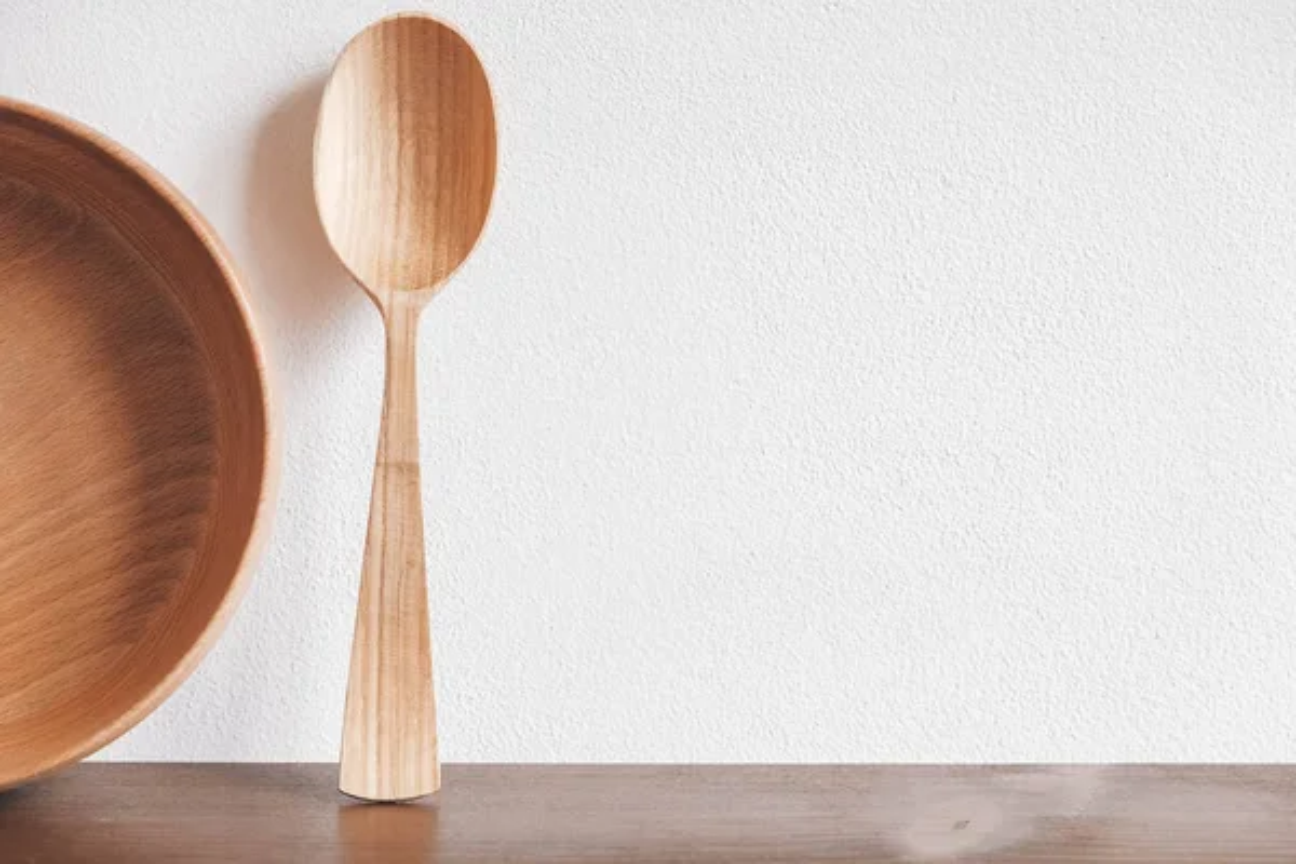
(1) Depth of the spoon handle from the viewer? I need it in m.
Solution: 0.653 m
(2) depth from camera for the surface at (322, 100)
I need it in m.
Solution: 0.684 m
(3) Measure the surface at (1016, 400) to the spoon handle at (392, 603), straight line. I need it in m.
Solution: 0.242 m
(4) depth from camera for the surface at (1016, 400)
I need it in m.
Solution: 0.704 m
